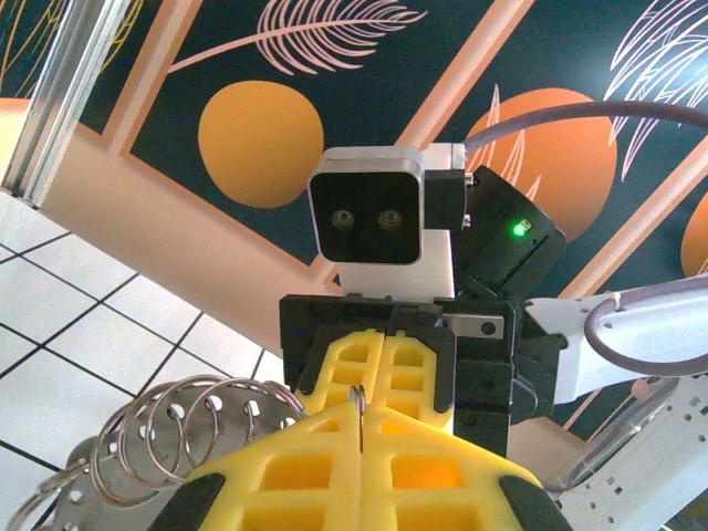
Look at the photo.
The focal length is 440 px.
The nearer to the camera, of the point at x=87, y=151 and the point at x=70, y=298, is the point at x=70, y=298.
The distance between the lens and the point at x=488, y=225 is 24.3 cm.
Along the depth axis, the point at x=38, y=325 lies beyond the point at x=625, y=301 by 11.8 cm.
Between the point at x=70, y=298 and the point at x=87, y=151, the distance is 25.5 cm.
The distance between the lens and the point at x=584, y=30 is 55.9 cm.
